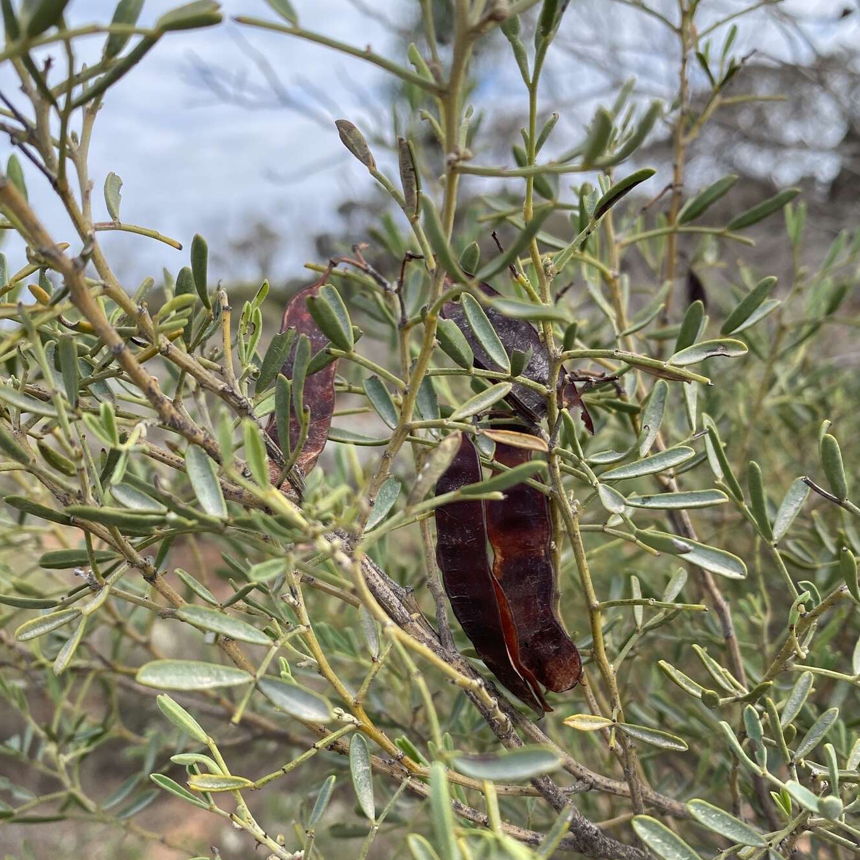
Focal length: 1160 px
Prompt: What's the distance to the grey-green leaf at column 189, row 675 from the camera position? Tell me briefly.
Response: Looks like 211mm.

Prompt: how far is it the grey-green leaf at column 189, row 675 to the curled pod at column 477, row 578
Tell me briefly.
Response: 90mm

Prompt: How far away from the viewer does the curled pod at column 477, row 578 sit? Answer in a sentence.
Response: I'd estimate 283mm.

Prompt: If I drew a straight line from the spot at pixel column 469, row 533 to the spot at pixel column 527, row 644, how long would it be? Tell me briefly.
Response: Around 33mm.

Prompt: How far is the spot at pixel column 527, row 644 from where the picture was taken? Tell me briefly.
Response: Approximately 292mm.

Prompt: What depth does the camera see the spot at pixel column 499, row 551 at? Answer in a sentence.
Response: I'd say 291mm.

